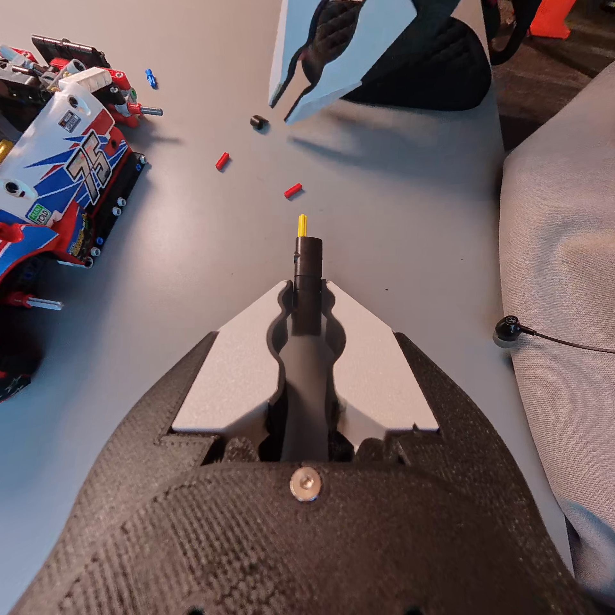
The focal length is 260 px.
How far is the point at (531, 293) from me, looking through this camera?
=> 15.8 cm.
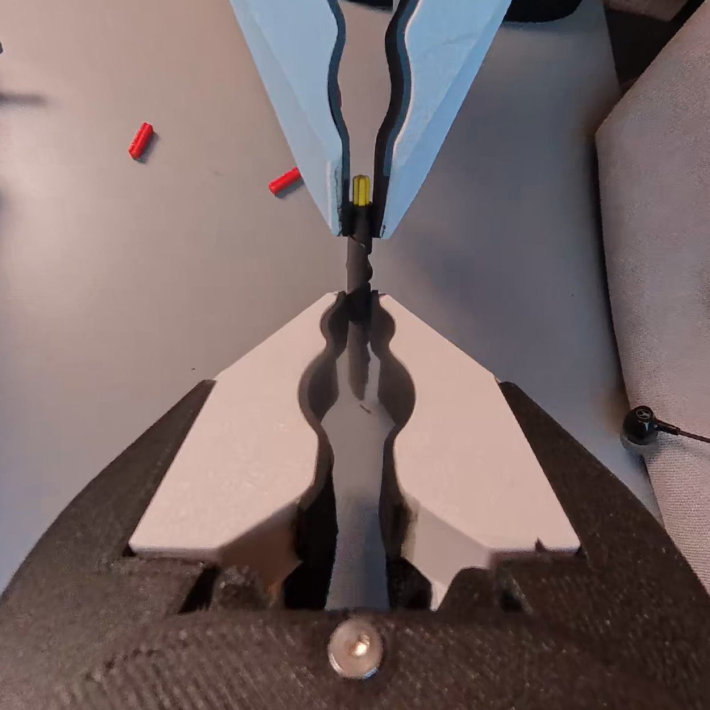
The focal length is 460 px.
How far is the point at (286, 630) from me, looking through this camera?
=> 5.3 cm.
